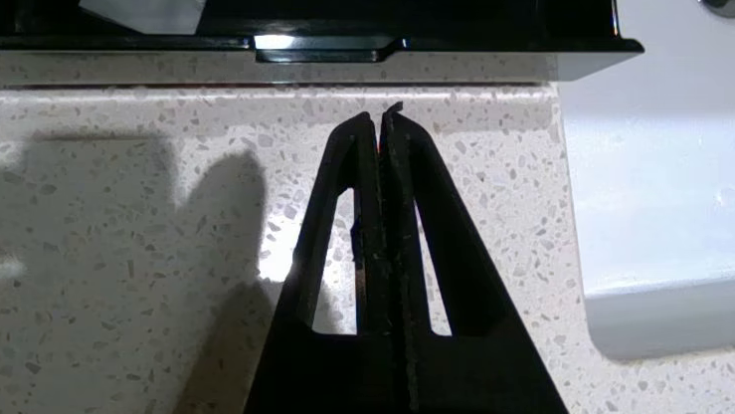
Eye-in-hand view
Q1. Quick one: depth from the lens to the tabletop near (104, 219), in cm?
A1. About 22.0cm.

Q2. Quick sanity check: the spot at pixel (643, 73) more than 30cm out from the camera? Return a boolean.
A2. True

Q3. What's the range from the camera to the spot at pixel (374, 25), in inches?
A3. About 9.2in.

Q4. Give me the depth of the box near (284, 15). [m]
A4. About 0.228m.

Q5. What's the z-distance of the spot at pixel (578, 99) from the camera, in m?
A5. About 0.426m.

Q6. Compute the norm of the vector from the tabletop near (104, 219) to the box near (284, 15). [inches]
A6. About 3.8in.

